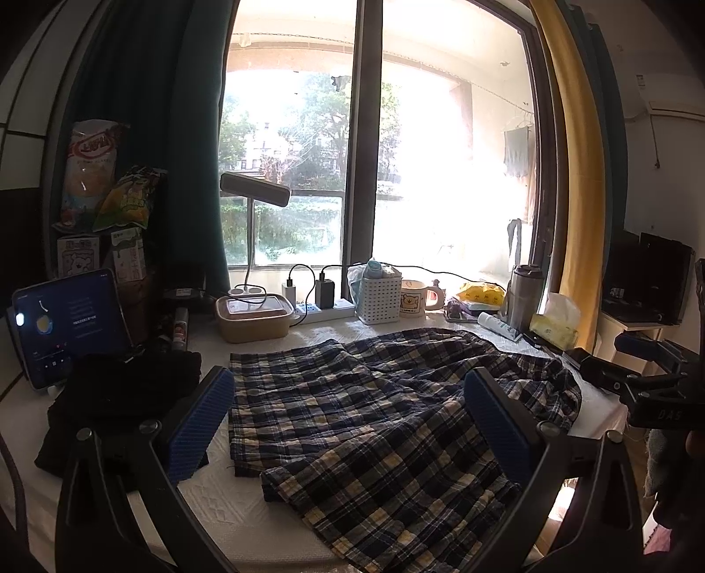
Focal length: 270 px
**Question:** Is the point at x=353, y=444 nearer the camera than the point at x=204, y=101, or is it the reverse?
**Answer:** the point at x=353, y=444

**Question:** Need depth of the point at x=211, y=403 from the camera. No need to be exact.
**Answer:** about 9cm

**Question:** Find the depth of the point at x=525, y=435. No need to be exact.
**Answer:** about 6cm

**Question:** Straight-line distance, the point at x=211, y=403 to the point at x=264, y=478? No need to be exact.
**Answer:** about 18cm

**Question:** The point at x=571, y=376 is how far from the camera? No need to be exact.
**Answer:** about 32cm

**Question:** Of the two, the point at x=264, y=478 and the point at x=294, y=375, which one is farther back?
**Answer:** the point at x=294, y=375

